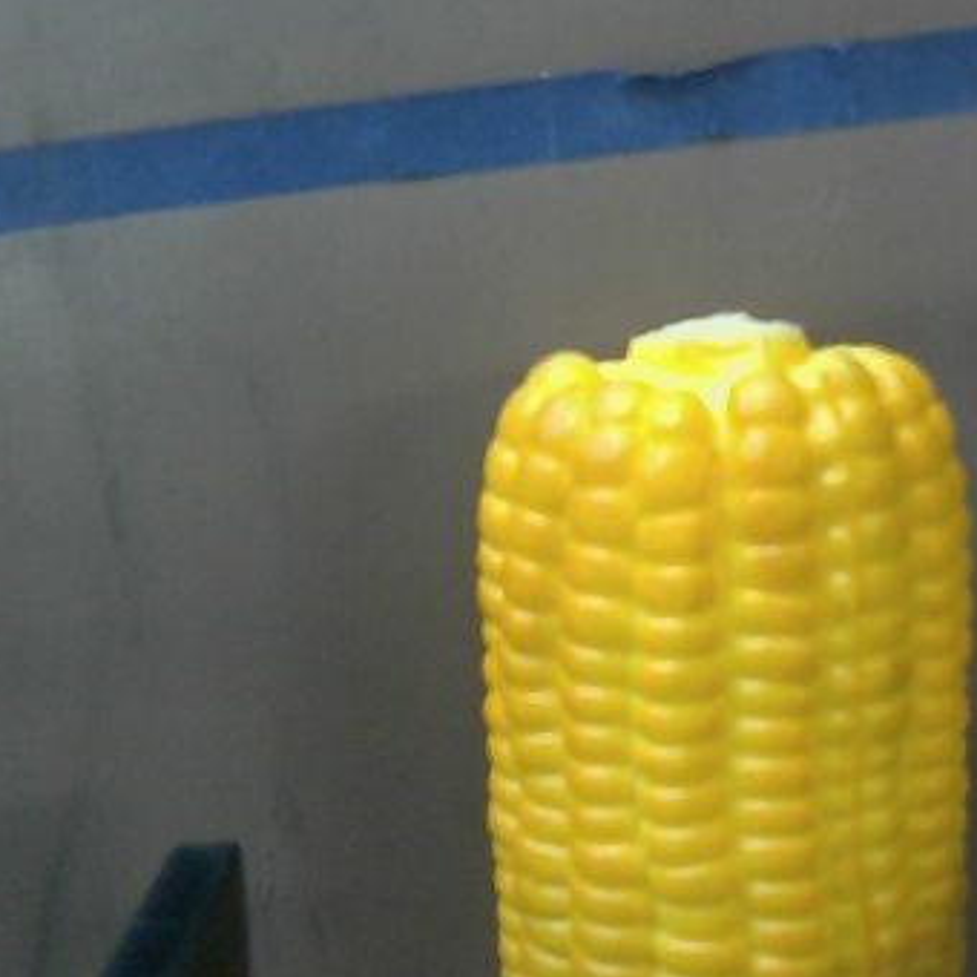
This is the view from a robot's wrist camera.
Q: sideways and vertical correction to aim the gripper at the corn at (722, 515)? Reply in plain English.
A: Slide 0.5 centimetres to the right and 5.0 centimetres up.
